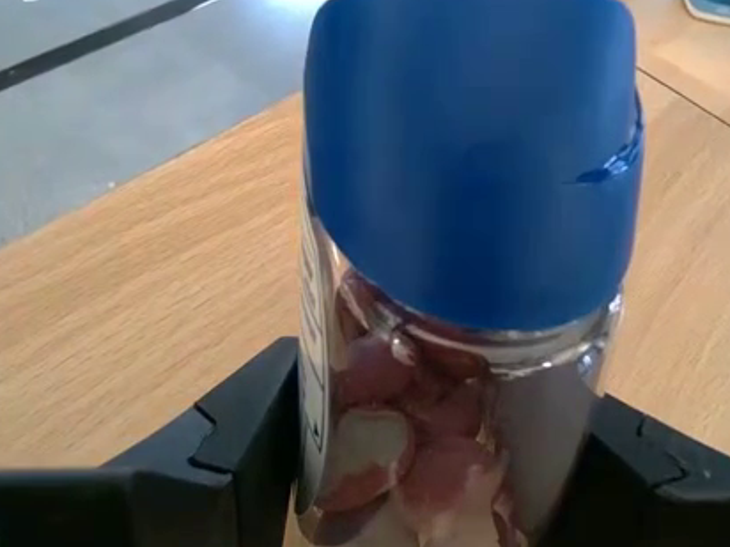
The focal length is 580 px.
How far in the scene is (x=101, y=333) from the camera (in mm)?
144

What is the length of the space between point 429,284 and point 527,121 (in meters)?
0.021

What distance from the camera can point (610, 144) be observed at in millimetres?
64

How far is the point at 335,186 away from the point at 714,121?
0.208 meters

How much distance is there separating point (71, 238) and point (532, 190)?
0.138 metres

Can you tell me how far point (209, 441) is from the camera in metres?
0.066

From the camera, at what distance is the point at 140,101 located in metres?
1.415

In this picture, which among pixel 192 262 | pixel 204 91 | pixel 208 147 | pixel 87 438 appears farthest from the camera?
pixel 204 91

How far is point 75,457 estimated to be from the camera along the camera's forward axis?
12.4 centimetres

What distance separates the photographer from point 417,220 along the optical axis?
0.065 m

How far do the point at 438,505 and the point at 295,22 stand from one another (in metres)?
1.794

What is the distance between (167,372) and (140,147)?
1.321 meters

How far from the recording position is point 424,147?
0.064m

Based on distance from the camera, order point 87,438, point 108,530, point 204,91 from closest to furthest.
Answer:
point 108,530 → point 87,438 → point 204,91

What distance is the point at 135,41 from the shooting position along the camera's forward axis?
1.549 metres

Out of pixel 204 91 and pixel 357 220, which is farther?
pixel 204 91

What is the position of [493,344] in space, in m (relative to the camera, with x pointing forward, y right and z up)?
(0.066, 0.015, -0.008)

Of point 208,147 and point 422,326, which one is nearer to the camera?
point 422,326

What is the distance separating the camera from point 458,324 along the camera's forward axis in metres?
0.065

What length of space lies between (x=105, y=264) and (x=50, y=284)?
0.047 ft

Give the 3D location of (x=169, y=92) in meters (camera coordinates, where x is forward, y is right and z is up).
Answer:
(1.444, -0.499, 0.461)

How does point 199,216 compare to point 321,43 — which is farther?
point 199,216

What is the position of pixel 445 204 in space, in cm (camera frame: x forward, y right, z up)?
(6.4, 0.9, 0.8)
